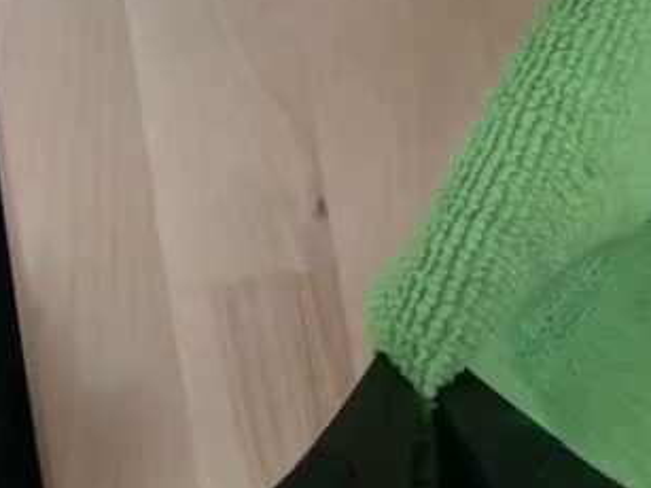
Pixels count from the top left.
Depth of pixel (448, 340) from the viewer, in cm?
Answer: 9.3 centimetres.
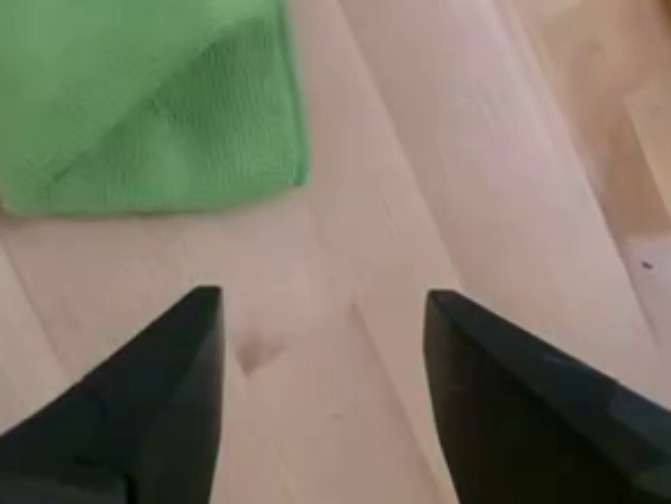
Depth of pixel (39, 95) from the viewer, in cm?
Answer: 17.7 centimetres.
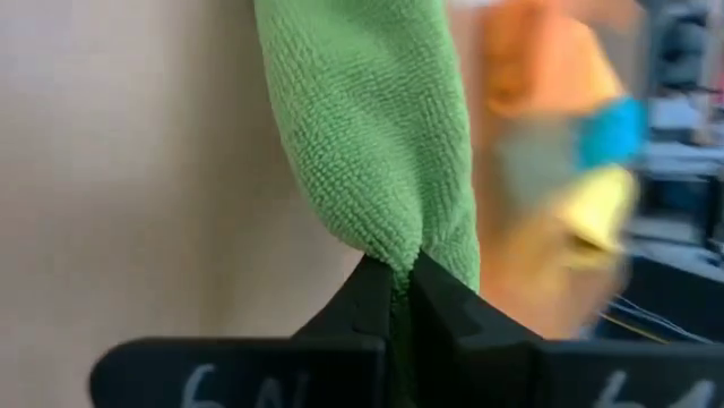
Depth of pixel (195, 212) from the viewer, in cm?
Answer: 13.6 centimetres.
